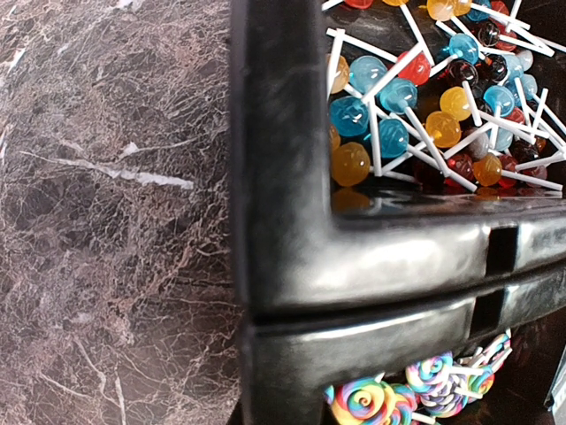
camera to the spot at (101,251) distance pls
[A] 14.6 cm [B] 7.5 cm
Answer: [A]
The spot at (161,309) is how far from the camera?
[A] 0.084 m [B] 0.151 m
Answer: [B]
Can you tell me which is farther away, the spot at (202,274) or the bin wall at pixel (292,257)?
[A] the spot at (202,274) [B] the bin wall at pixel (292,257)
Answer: [A]
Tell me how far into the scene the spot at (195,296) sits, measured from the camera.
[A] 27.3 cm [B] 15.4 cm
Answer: [B]
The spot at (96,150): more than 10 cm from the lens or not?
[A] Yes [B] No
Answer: [A]
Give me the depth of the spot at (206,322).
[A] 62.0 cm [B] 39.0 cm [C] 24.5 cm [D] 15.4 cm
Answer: [D]
